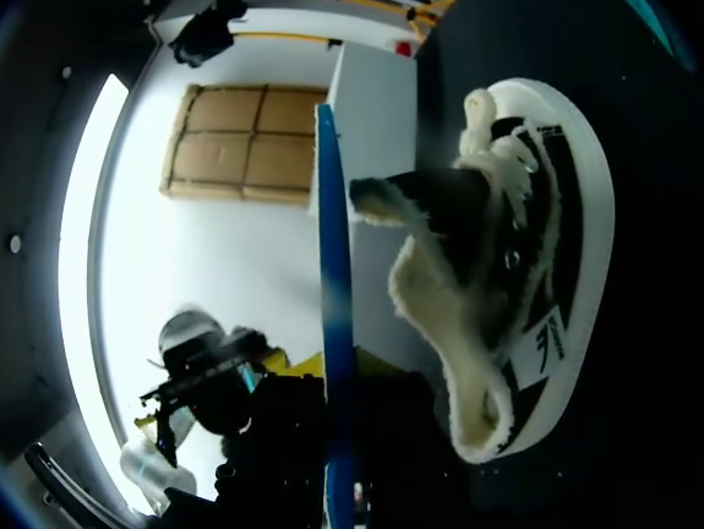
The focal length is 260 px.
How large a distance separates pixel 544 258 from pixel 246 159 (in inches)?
61.40

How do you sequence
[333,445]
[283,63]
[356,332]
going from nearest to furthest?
[333,445], [356,332], [283,63]

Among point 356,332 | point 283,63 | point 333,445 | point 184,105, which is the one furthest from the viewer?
point 283,63

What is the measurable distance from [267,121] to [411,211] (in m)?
1.608

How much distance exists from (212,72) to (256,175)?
1054mm

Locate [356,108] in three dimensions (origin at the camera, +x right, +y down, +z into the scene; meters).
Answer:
(0.009, -0.242, 0.352)

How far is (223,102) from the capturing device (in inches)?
51.10

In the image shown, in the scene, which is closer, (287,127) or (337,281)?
(337,281)

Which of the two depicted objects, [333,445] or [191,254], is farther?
[191,254]

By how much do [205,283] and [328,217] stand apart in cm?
162.3

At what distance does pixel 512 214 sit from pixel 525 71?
0.178 metres

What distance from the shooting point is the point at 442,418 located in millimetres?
237

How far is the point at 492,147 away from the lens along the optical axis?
0.348 feet

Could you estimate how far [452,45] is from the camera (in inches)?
9.85

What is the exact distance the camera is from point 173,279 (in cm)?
137.9

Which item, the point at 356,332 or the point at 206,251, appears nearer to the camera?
the point at 356,332

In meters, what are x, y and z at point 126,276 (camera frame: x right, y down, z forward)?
(-1.553, 0.095, 1.295)

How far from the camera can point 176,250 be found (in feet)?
4.530

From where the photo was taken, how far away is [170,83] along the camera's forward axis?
127.9cm

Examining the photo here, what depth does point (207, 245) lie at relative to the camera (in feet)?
4.670

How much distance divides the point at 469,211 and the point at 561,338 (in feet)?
0.257

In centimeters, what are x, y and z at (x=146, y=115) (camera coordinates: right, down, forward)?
(-156.5, -112.7, 126.2)

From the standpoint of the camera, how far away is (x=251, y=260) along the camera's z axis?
4.864ft
